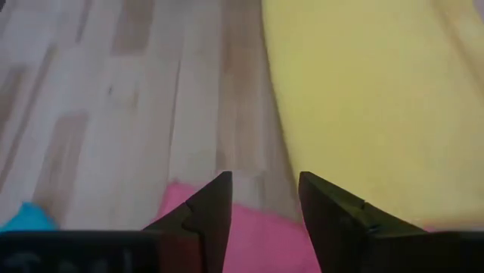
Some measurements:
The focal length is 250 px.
Prompt: If the end effector travels 7.8 cm straight along where it's pointed, does it stop short of the pink towel seen at (269, 247)? Write 1 for yes and 0 for no.
Response: 0

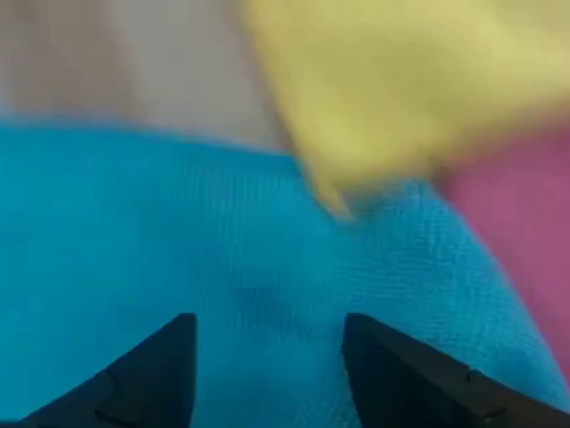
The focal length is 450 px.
Prompt: If the end effector travels 4 cm straight along where it's pointed, does it stop short of the pink towel seen at (563, 200)? Write 1 for yes and 0 for no.
Response: 0

